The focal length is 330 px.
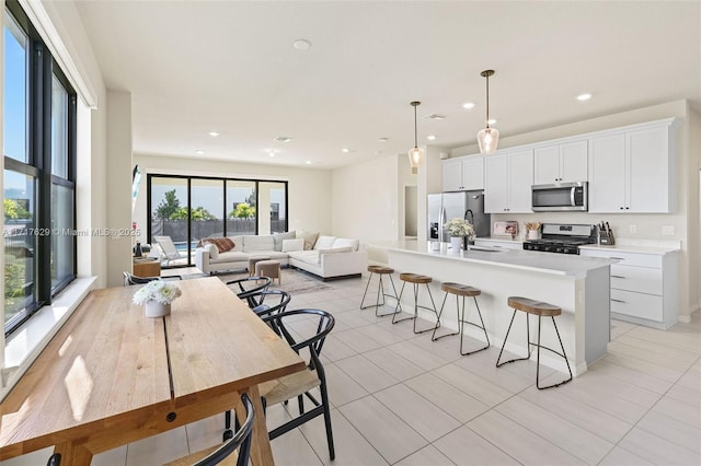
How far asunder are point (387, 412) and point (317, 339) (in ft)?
2.94

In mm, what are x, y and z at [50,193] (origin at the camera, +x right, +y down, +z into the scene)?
(-1848, -247, 2061)

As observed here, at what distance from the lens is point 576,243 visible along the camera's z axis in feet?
15.1

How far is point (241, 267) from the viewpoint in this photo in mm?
7449

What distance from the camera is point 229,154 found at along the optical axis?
7.48 metres

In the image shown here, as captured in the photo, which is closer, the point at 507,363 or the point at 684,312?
the point at 507,363

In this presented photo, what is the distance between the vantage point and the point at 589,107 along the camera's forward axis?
166 inches

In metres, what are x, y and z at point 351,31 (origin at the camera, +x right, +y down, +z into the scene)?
(0.00, -1.51, 2.50)

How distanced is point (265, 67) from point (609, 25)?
2746 mm

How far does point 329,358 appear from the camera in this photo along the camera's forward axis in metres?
3.09

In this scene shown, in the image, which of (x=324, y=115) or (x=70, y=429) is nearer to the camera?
(x=70, y=429)

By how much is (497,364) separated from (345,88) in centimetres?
309

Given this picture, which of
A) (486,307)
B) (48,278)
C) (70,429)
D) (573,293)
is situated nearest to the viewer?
(70,429)

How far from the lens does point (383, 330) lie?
12.5 feet

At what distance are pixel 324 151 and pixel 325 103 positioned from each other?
3.05m

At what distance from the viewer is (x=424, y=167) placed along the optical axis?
21.7ft

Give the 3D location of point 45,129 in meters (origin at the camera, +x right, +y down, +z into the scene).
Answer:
(-1.82, -0.62, 2.00)

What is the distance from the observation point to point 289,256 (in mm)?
7922

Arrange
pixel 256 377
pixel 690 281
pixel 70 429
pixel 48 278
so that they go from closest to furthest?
pixel 70 429, pixel 256 377, pixel 48 278, pixel 690 281

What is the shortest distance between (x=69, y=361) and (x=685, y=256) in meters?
5.82

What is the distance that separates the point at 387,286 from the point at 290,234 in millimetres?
3654

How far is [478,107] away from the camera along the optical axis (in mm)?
4211

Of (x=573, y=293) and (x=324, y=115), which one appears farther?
(x=324, y=115)
